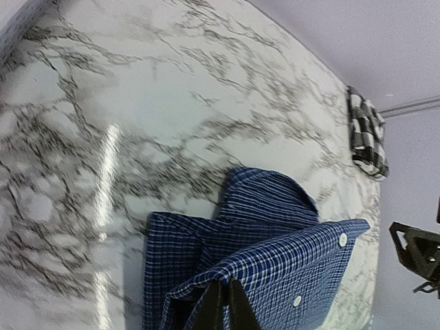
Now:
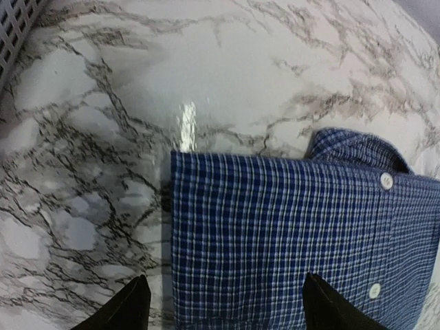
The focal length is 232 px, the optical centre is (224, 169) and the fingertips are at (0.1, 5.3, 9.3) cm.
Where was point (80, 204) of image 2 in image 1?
[43, 183]
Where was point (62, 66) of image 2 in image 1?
[41, 75]
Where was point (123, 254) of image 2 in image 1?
[71, 226]
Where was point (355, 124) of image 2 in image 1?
[253, 145]
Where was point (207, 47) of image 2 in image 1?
[146, 79]
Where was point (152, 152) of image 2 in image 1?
[100, 150]
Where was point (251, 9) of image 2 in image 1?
[182, 53]
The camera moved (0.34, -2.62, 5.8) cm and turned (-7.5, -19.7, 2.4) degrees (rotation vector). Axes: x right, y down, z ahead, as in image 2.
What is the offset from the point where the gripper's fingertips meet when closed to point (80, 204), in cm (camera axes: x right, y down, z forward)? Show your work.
In image 1: (43, 183)
Lens distortion: too large to triangulate
Estimated depth ≈ 11.8 cm
Right of the camera ≈ -8.5 cm
Down from the camera ≈ 2.1 cm
From the fingertips = (right, down, depth) - fingertips = (-8.5, 2.1, 11.8) - (0.1, 5.3, 9.3) = (-8.6, -3.2, 2.5) cm
Would the fingertips close on that exact spot? no
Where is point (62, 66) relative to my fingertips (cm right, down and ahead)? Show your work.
In image 1: (41, 75)
Lens distortion: too large to triangulate
Estimated depth ≈ 11.3 cm
Right of the camera ≈ -10.3 cm
Down from the camera ≈ -6.6 cm
From the fingertips = (right, down, depth) - fingertips = (-10.3, -6.6, 11.3) - (0.1, 5.3, 9.3) = (-10.4, -11.9, 2.0) cm
Would the fingertips close on that exact spot? no
